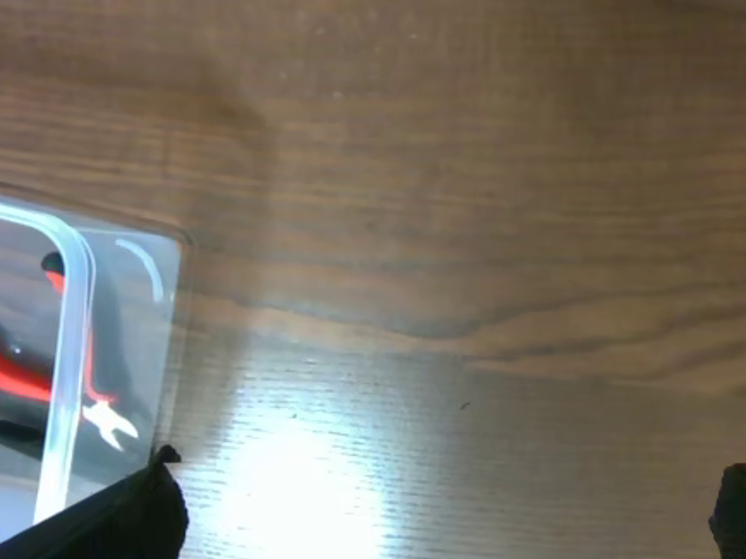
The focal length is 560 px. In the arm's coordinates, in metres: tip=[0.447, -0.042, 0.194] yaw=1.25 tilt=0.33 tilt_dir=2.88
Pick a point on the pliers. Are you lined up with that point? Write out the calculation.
Pliers: at (24, 383)
Going straight down, the gripper lands at: (453, 333)
Gap right in the picture ≈ -0.233 m
Gap up in the picture ≈ -0.029 m
Picture right, in the arm's axes = (cos(yaw), sin(yaw)) = (cos(1.25), sin(1.25)) = (0.315, 0.949)
Picture up, in the arm's axes = (-sin(yaw), cos(yaw)) = (-0.949, 0.315)
Move = gap right × picture right + gap up × picture up = -0.233 × (0.315, 0.949) + (-0.029) × (-0.949, 0.315) = (-0.046, -0.230) m
Target = tip + move = (0.447, -0.042) + (-0.046, -0.230) = (0.401, -0.272) m
Distance to move = √((-0.046)² + (-0.230)²) = 0.235 m
Lined up (within 0.02 m)? 0.235 ≥ 0.02, so no
